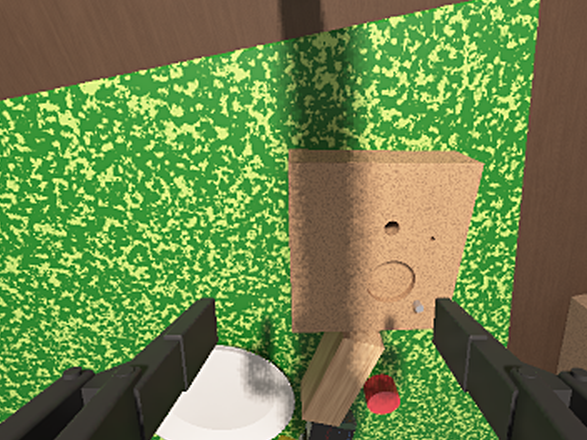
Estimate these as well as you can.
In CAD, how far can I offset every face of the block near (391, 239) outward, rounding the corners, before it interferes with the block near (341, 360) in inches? 0.3 in.
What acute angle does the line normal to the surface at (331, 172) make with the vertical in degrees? 1°.
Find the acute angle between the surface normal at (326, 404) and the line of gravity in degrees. 0°.
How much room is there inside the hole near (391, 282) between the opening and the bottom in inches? 0.3 in.
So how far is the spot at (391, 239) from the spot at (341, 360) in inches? 5.4 in.
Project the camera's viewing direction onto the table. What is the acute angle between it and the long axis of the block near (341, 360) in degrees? 17°.
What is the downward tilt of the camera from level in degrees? 68°.
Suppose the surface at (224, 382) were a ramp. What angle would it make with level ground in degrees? 0°.
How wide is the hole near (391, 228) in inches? 0.5 in.
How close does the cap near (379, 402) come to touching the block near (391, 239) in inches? 4.5 in.
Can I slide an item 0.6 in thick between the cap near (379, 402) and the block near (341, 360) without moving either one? Yes.
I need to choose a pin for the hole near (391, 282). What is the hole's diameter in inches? 1.7 in.
